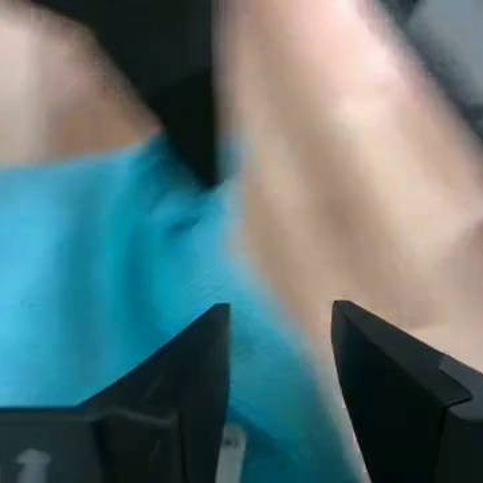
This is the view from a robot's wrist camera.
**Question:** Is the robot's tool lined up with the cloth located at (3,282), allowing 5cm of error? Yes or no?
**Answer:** no

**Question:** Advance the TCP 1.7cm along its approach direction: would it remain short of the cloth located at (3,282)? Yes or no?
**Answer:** yes

